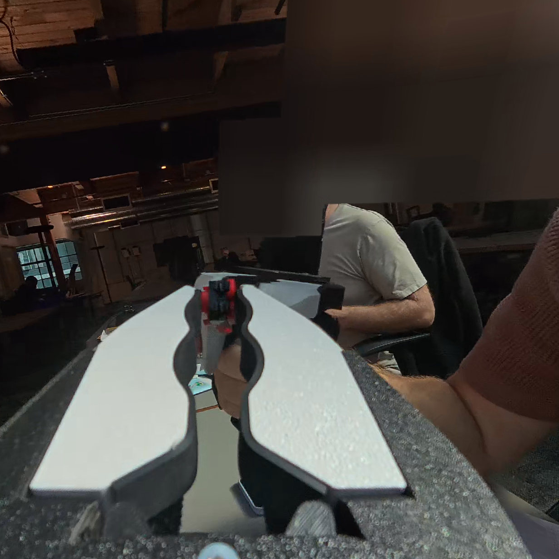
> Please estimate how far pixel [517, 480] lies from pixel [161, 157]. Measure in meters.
4.94 meters
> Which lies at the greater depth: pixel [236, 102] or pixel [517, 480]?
pixel [236, 102]
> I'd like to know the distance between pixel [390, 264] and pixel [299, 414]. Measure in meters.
1.03 meters
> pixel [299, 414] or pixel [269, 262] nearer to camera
pixel [299, 414]
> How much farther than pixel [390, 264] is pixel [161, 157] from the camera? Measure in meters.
3.90 meters
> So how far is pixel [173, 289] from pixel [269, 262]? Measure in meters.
3.93 meters
